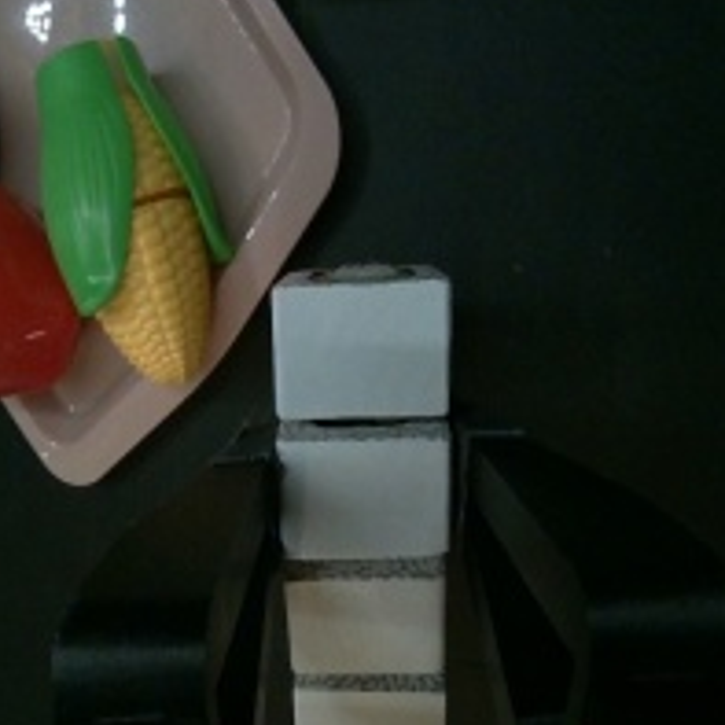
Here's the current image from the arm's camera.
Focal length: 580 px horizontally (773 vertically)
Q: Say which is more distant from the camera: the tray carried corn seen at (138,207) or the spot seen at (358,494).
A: That's the tray carried corn.
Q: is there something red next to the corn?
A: yes, there is
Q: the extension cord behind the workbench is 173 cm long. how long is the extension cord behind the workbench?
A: the extension cord is 173 cm long.
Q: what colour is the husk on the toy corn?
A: the husk is green.
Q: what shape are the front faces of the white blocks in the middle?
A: roughly rectangular
